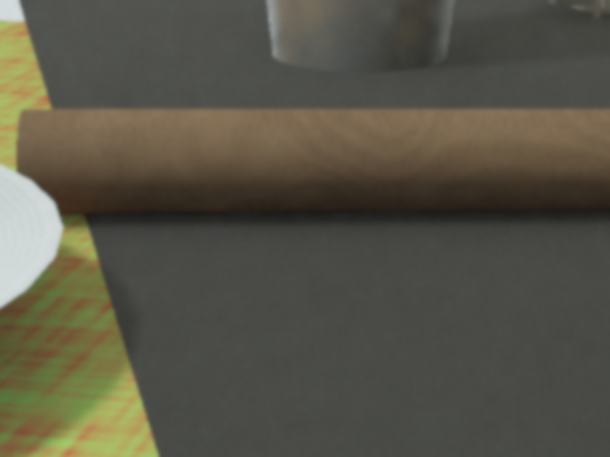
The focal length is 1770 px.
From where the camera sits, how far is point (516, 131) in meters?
0.420

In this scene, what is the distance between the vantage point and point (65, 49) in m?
0.631

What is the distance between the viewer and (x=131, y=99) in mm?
554

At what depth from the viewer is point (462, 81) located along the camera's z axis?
1.915ft

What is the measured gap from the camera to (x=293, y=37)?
1.974ft

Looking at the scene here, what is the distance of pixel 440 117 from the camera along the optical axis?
423 mm
